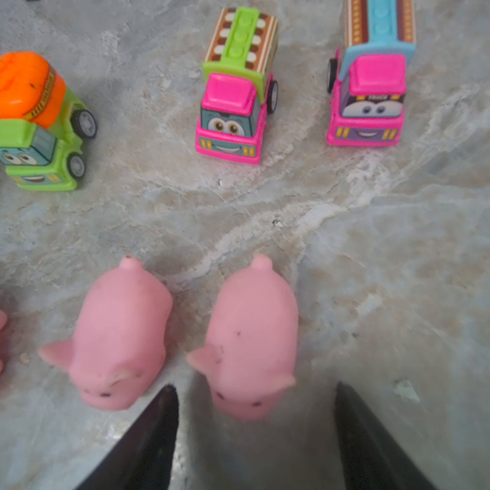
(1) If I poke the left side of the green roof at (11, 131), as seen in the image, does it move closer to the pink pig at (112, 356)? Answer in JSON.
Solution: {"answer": "yes"}
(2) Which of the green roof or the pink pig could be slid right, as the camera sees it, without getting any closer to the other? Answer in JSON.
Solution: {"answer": "the pink pig"}
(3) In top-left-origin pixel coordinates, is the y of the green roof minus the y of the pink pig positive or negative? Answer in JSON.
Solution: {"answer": "negative"}
